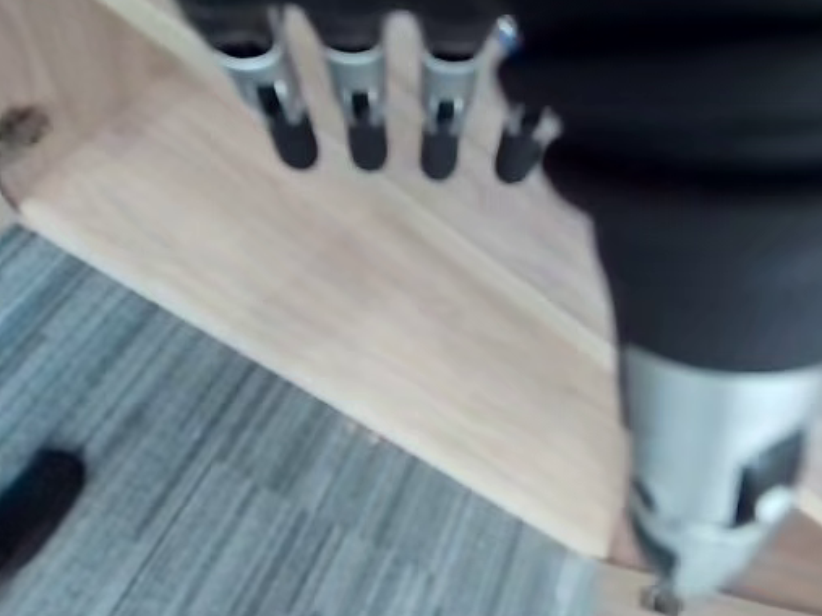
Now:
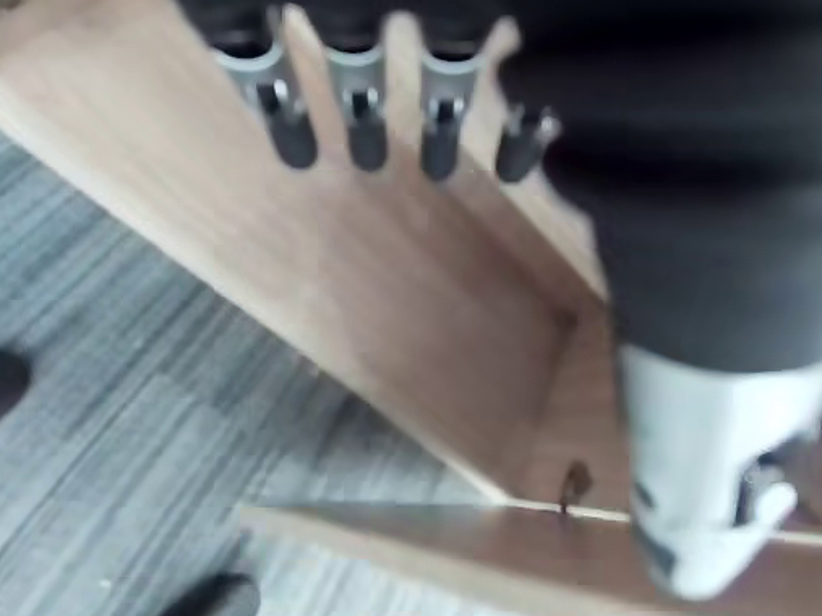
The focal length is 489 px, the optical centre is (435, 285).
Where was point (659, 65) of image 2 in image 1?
on the gripper
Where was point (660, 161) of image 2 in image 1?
on the gripper
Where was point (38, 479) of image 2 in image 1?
[112, 581]
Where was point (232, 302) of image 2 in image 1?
[282, 377]
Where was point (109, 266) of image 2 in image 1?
[163, 360]
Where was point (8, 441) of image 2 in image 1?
[83, 547]
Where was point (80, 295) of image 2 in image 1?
[138, 394]
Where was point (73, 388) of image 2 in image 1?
[139, 487]
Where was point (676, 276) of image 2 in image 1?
on the gripper
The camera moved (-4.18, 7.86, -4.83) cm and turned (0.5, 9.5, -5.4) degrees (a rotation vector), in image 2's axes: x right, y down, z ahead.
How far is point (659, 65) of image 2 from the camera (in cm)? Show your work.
Match in image 1: it moves with the camera, so can't triangulate
Estimated depth: about 4.4 cm
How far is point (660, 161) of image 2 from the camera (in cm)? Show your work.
Match in image 1: it moves with the camera, so can't triangulate
Estimated depth: about 4.6 cm
